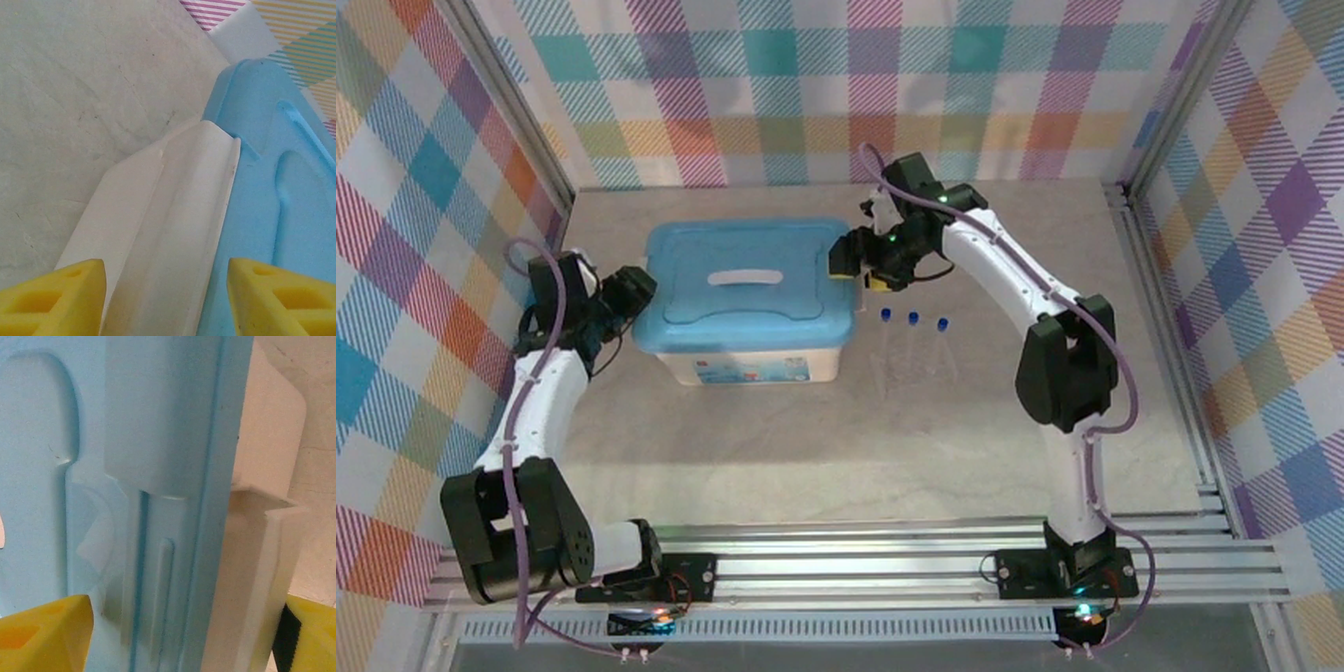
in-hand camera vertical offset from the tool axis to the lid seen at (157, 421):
up: 0.062 metres
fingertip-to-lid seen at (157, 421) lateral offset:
left: 0.005 metres
